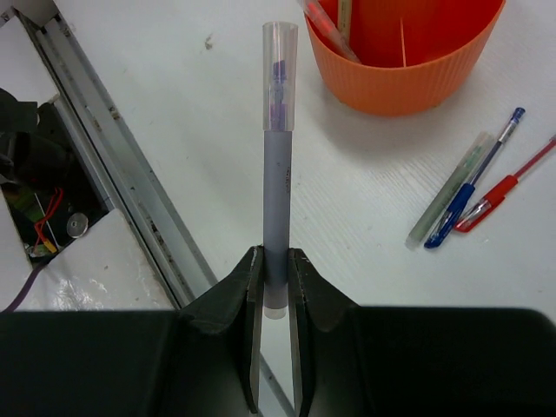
Which is closer to the camera if you compare the blue pen near (473, 178) and the point at (217, 208)?
the blue pen near (473, 178)

Of the two, the bowl near (407, 70) and the grey pen near (278, 156), which one is farther back?
the bowl

How far does the grey-green pen near (437, 205) lie from the point of view of this shot? In inches, please.
roughly 11.6 inches

distance camera the red pen near (504, 187)
In inches, please.
roughly 11.2 inches

